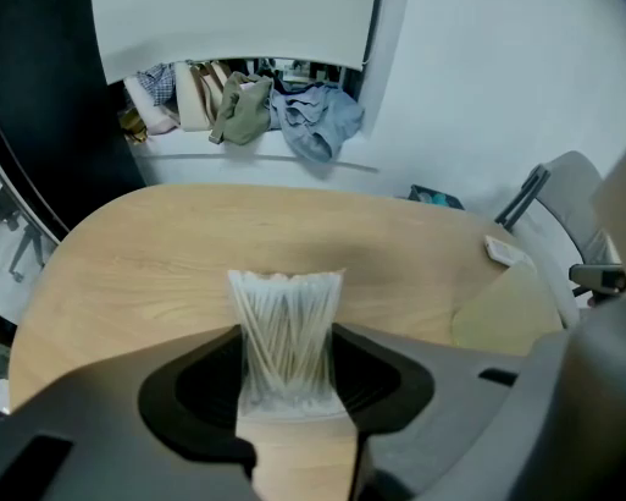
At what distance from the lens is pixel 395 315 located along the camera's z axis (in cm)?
20.2

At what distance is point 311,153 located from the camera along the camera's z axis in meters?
0.591

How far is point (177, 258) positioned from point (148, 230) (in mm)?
73

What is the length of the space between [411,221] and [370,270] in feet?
0.470

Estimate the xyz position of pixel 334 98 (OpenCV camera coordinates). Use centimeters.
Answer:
(10.4, -59.4, 59.9)

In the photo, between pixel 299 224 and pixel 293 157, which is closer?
pixel 299 224

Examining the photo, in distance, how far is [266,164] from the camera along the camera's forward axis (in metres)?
0.666

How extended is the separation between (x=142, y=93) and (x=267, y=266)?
738mm

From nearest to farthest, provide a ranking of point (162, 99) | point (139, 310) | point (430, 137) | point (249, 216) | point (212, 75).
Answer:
point (139, 310) → point (249, 216) → point (162, 99) → point (212, 75) → point (430, 137)

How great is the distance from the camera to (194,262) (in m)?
0.185

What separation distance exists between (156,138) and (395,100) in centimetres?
87.9

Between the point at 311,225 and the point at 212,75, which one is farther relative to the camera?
the point at 212,75

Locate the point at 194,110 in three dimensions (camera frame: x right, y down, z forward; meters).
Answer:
(-0.386, -0.470, 0.443)

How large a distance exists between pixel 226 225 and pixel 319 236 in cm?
12.2

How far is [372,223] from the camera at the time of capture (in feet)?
0.910

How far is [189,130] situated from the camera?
1.615 feet

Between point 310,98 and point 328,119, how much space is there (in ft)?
0.560

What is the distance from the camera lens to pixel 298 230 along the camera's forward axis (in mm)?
239

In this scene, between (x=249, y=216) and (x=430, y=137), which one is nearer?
(x=249, y=216)

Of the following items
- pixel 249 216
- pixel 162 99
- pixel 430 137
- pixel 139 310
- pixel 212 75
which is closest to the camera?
pixel 139 310

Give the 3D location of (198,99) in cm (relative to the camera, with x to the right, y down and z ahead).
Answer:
(-36.2, -49.4, 41.9)

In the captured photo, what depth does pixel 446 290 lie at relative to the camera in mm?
238

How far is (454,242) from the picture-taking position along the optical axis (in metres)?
0.301
